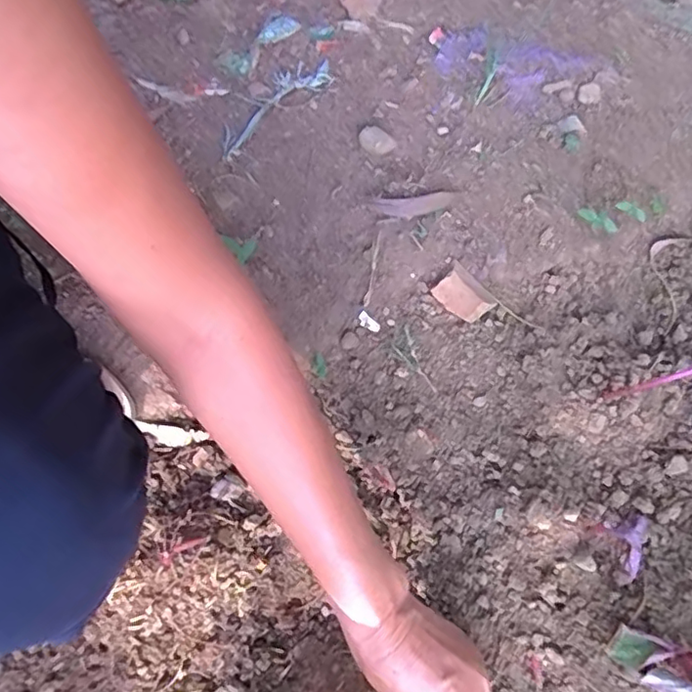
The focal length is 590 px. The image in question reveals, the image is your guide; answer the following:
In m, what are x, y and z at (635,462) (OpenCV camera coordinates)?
(0.247, 0.099, 0.503)

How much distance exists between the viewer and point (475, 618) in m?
0.455

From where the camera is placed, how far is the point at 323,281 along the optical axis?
586 mm

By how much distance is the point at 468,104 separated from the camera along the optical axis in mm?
675

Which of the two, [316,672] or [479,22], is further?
[479,22]

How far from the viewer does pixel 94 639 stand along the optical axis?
47.6cm

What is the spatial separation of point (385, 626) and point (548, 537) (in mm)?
170

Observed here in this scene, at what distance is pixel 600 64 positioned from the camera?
27.14 inches

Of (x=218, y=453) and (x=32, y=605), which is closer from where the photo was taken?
(x=32, y=605)

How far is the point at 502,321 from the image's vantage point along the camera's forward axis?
1.872 feet

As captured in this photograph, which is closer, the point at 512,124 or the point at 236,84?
the point at 512,124

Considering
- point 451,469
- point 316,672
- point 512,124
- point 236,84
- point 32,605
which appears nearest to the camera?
point 32,605

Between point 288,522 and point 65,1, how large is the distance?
0.284 metres

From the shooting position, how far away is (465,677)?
36.9cm

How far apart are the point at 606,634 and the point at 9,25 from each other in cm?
48.9

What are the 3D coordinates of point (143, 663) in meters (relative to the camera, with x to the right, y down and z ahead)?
(-0.159, 0.248, 0.462)

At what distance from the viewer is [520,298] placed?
586mm

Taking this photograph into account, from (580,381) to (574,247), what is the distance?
5.95 inches

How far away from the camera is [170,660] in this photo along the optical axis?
46.6 cm

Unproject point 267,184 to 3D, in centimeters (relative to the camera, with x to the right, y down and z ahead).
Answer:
(-8.6, -17.6, 64.4)

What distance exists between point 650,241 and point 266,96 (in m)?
0.462

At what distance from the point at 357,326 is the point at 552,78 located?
0.383 metres

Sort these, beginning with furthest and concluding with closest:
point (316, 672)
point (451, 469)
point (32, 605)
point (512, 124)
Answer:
1. point (512, 124)
2. point (451, 469)
3. point (316, 672)
4. point (32, 605)
